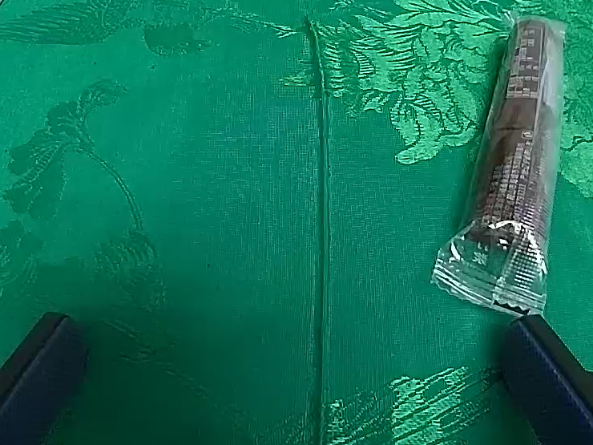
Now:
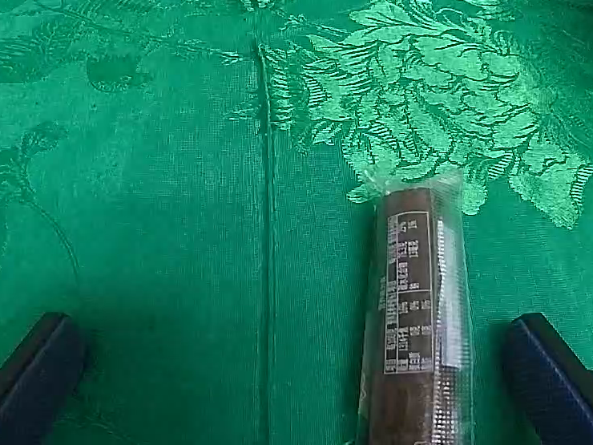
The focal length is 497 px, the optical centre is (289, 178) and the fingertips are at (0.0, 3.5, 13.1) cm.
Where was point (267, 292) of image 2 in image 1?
[321, 237]
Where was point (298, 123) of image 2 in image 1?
[349, 91]
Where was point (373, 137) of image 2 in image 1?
[418, 108]
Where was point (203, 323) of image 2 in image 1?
[260, 265]
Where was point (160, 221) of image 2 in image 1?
[218, 172]
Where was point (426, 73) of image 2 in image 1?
[465, 55]
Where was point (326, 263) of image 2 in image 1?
[377, 213]
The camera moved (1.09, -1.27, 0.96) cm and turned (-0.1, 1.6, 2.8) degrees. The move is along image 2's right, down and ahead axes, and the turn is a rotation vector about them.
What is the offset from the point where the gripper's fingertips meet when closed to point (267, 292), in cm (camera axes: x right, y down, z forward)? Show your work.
In image 1: (321, 237)
Lens distortion: small
Without the rotation = (321, 237) rotated by (0.1, -1.6, -2.8) degrees = (310, 235)
Parallax in y = 235 - 292 = -57 px
Pixels from centre = 235 - 178 = 57 px
Depth = (focal length * move down - pixels from centre * move ahead) / parallax = (497 * (-1.27) - 57 * 0.96) / (-57) = (-631.19 - 54.72) / (-57) = -685.91 / (-57) = 12.0 cm
Right of the camera = (x - centre x) * depth / focal length = (267 - 289) * 12.0 / 497 = -0.5 cm
Down from the camera = (y - centre y) * depth / focal length = (292 - 178) * 12.0 / 497 = 2.8 cm
From the fingertips = (right, down, depth) - fingertips = (-0.5, 2.8, 12.0) - (0.0, 3.5, 13.1) = (-0.5, -0.7, -1.1) cm
Between the fingers? yes
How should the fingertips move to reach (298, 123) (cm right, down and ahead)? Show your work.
In image 1: (349, 91)
Lens distortion: small
Without the rotation = (349, 91) rotated by (0.1, -1.6, -2.8) degrees = (331, 88)
Parallax in y = 88 - 123 = -35 px
Pixels from centre = 88 - 178 = -90 px
Depth = (focal length * move down - pixels from centre * move ahead) / parallax = (497 * (-1.27) - (-90) * 0.96) / (-35) = (-631.19 - (-86.4)) / (-35) = -544.79 / (-35) = 15.6 cm
Right of the camera = (x - centre x) * depth / focal length = (298 - 289) * 15.6 / 497 = 0.3 cm
Down from the camera = (y - centre y) * depth / focal length = (123 - 178) * 15.6 / 497 = -1.7 cm
From the fingertips = (right, down, depth) - fingertips = (0.3, -1.7, 15.6) - (0.0, 3.5, 13.1) = (0.3, -5.2, 2.5) cm
Between the fingers? no
